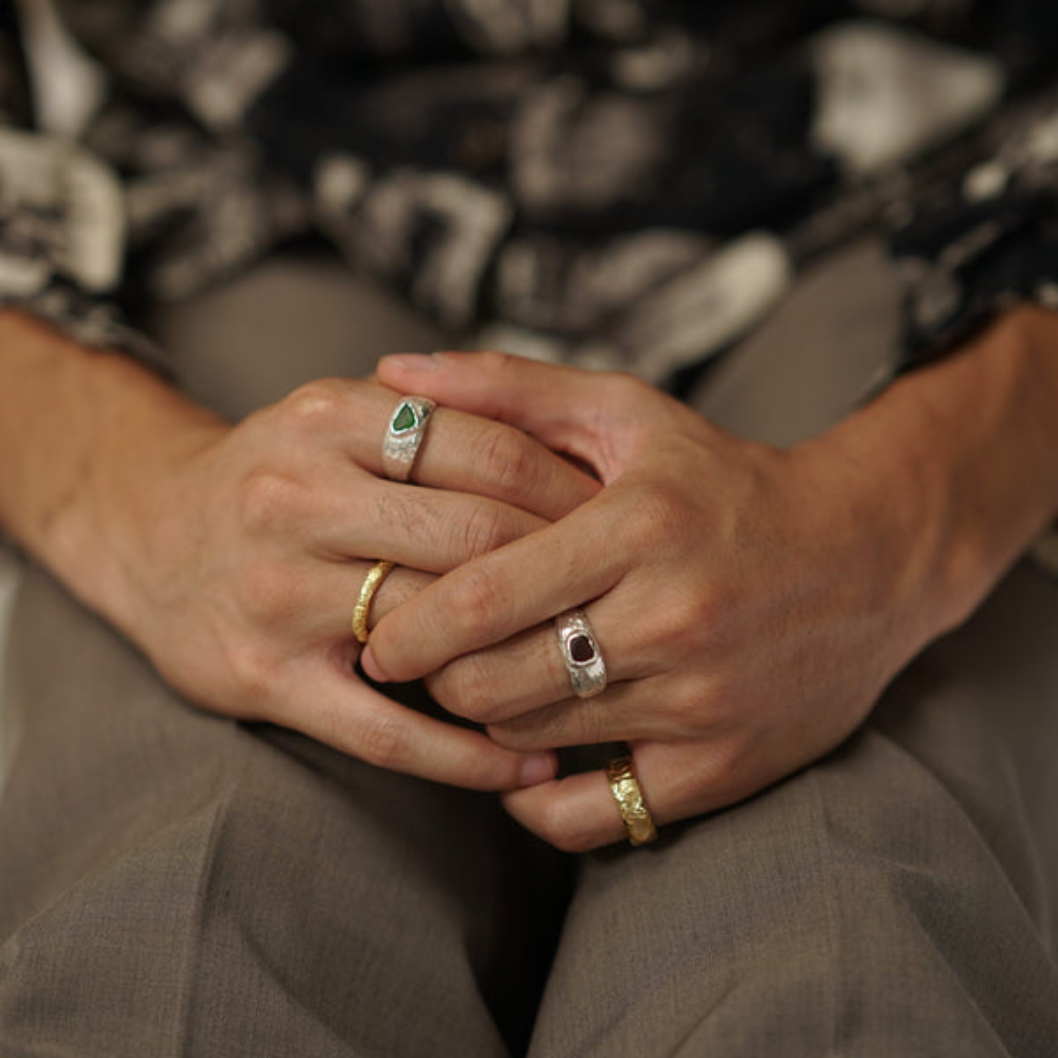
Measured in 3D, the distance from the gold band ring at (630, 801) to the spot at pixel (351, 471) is 9.9cm.
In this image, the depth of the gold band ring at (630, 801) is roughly 37.6cm.
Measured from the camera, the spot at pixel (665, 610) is 36.2cm away.
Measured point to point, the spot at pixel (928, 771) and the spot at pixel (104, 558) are 21.3cm apart.
